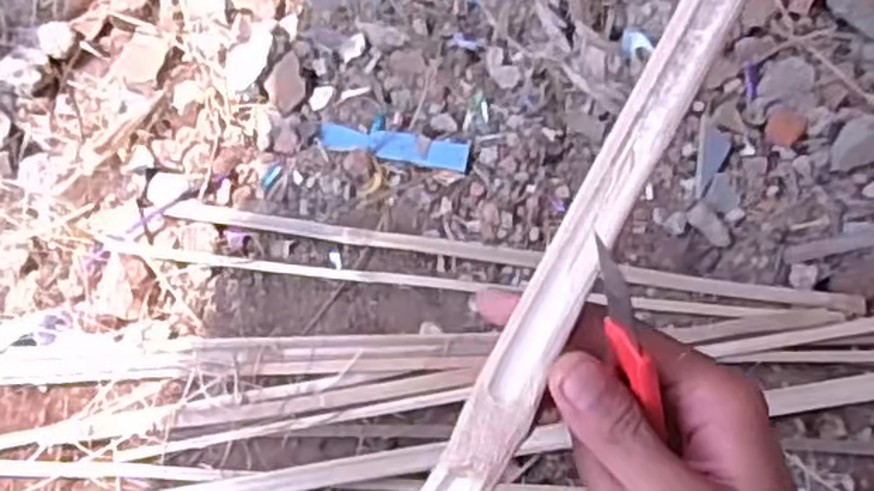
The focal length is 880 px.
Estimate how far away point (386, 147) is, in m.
1.125
